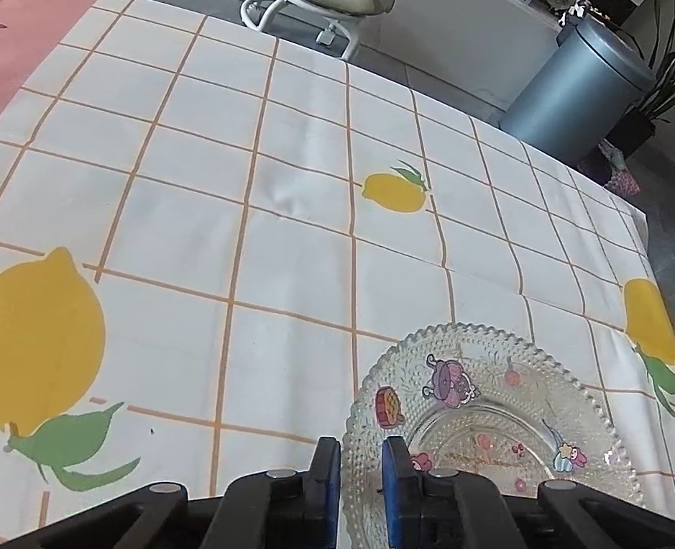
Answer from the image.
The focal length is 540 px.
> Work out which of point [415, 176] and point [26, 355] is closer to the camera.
point [26, 355]
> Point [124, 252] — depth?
approx. 17.8 cm
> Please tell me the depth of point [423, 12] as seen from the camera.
approx. 118.7 cm
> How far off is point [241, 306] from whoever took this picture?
approx. 18.6 cm
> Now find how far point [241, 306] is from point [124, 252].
approx. 4.6 cm
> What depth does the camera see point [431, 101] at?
approx. 35.0 cm
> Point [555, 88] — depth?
approx. 116.9 cm
